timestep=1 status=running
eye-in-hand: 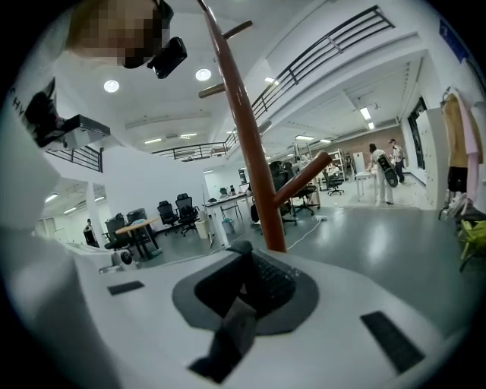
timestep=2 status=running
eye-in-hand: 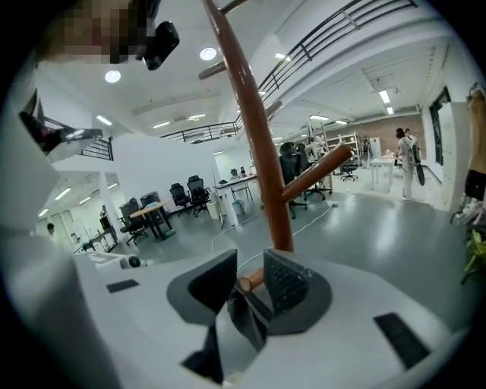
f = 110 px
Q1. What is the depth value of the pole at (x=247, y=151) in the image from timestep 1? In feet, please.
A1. 0.5 feet

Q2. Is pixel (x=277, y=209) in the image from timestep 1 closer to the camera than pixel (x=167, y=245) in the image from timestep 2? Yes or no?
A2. Yes

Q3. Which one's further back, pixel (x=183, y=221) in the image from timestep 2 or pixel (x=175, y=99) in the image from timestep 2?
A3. Pixel (x=175, y=99) in the image from timestep 2

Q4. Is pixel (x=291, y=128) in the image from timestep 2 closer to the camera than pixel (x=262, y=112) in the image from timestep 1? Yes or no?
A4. No

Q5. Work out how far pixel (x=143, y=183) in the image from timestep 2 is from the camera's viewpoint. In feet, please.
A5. 10.9 feet

